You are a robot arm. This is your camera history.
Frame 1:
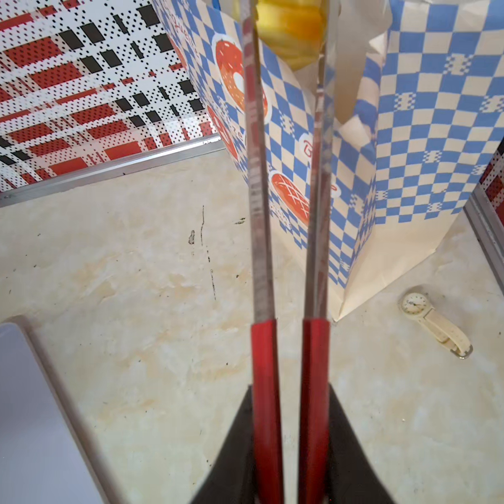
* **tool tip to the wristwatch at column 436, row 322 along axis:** 16.7 cm
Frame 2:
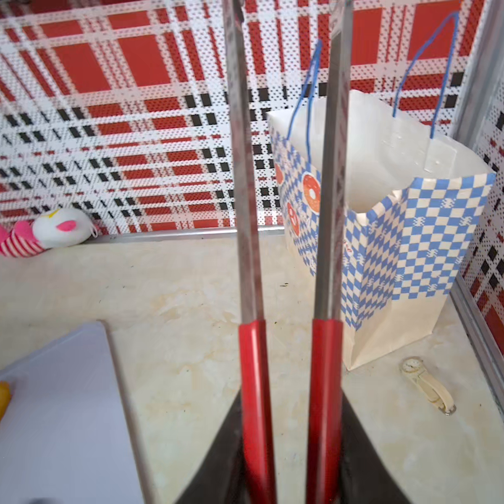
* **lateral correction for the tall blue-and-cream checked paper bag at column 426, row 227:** right by 15.3 cm
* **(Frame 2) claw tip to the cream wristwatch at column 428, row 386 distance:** 38.1 cm
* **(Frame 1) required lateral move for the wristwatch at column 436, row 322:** right
